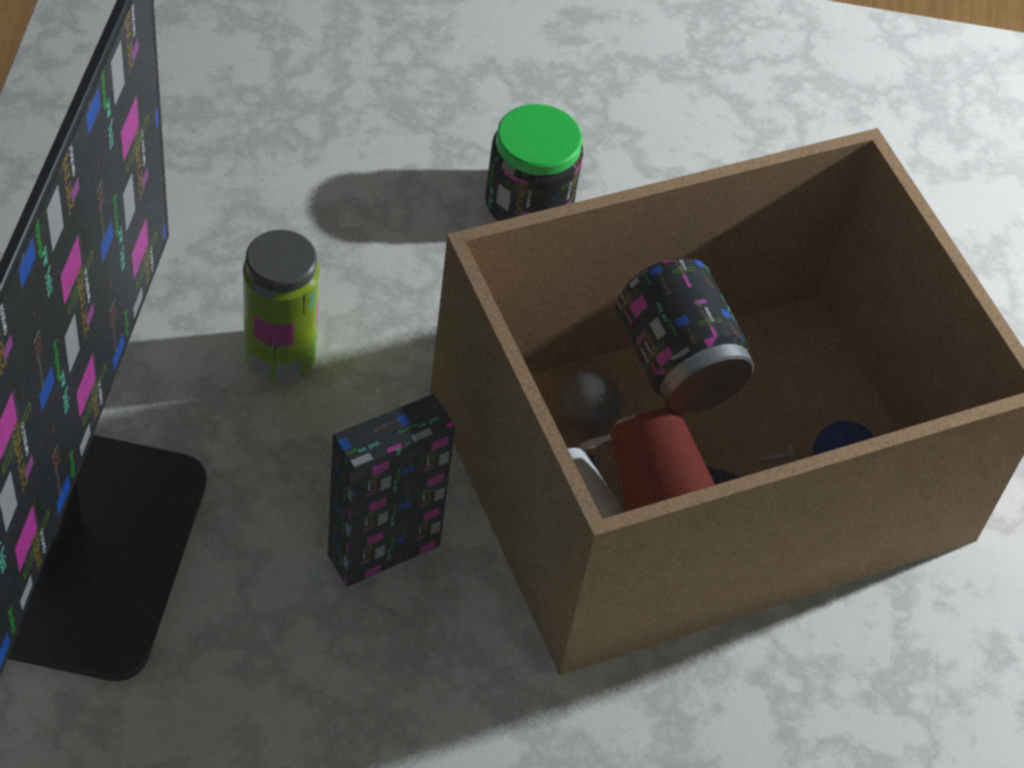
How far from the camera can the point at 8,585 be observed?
4.728ft

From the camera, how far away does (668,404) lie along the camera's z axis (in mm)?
1612

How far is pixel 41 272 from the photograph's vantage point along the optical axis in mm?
1357

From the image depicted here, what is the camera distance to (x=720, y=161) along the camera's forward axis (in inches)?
78.22

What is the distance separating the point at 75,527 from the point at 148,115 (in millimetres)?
349

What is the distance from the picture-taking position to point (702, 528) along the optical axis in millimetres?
1516

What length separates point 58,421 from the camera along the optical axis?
148.6 cm

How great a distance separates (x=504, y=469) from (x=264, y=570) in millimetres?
221

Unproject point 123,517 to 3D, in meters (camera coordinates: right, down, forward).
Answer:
(-0.325, 0.112, 1.669)

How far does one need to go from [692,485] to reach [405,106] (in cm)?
58.1

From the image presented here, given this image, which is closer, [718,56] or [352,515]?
[352,515]

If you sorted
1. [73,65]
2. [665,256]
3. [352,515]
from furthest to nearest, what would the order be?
1. [73,65]
2. [665,256]
3. [352,515]

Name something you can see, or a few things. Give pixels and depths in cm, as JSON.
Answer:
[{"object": "box", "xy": [389, 488], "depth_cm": 157.0}]

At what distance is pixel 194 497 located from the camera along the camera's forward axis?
1688mm

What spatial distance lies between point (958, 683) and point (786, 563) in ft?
0.605

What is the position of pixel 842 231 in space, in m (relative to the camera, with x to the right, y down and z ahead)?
(0.300, -0.139, 1.813)

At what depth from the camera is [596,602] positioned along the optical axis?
5.081 ft

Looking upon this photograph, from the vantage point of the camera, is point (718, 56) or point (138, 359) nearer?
point (138, 359)
